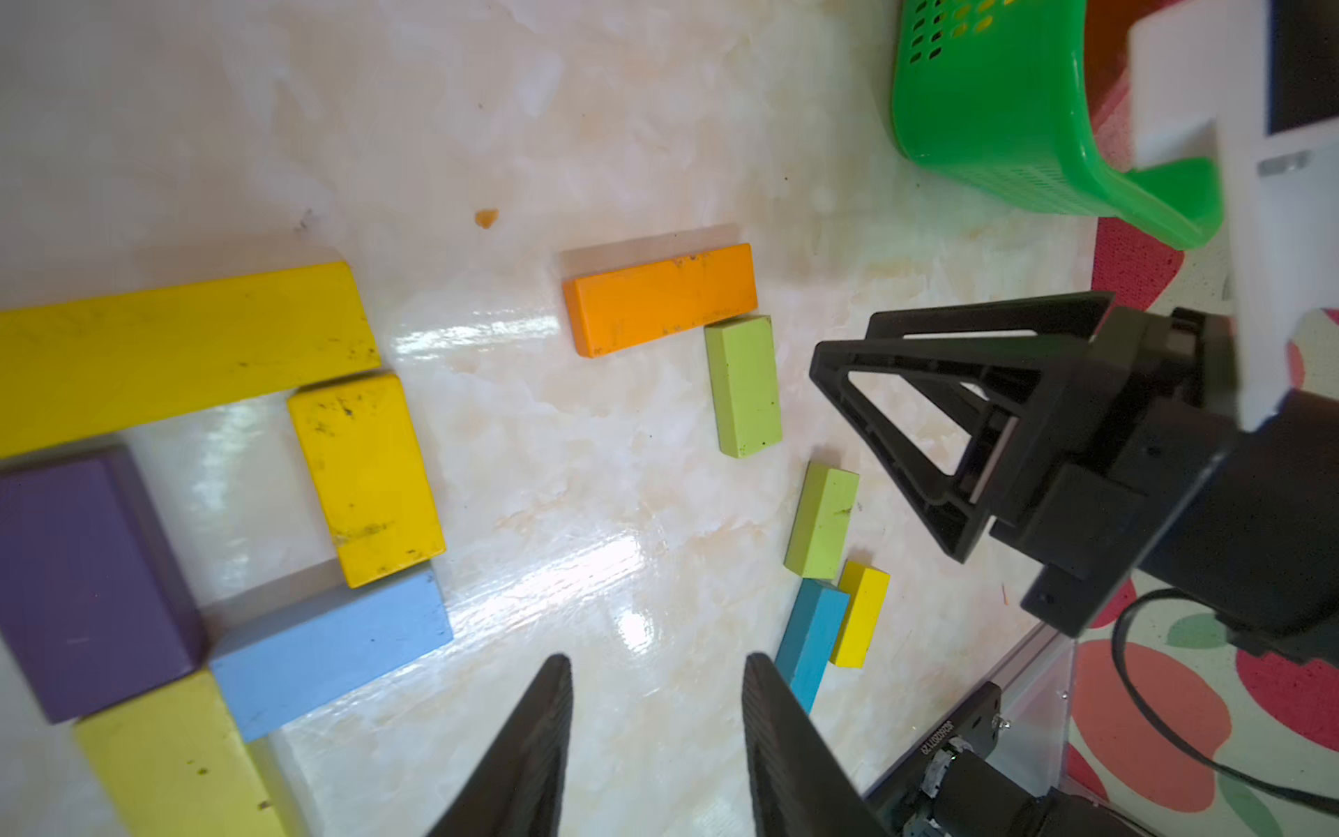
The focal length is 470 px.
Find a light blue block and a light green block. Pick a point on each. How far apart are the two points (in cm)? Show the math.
Light blue block: pixel (323, 646), depth ≈ 14.5 cm
Light green block: pixel (741, 353), depth ≈ 21.4 cm
Difference across the image ≈ 16.9 cm
Depth difference = 21.4 − 14.5 = 6.9 cm
Straight-line distance = √(difference across the image² + depth difference²) = √(16.9² + 6.9²) = 18.3 cm
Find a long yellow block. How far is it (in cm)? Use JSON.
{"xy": [109, 364], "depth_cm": 11.4}
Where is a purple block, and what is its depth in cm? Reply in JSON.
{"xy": [123, 579], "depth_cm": 12.0}
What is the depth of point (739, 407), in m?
0.217
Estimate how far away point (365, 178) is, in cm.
14.6
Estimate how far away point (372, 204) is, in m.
0.148
